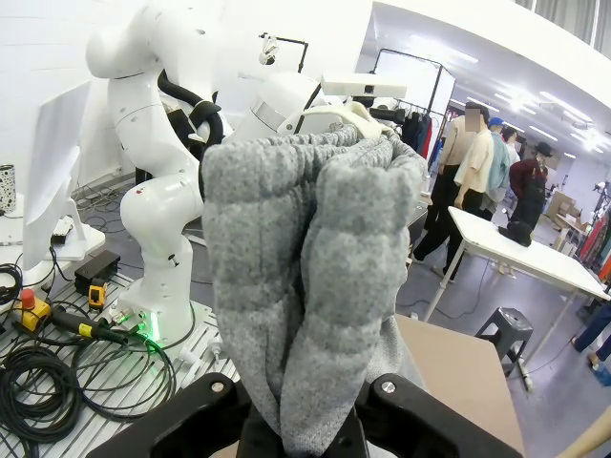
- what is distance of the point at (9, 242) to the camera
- around 72.8 centimeters
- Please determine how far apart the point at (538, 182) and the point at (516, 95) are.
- around 264.7 centimeters
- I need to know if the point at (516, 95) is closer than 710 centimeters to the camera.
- yes
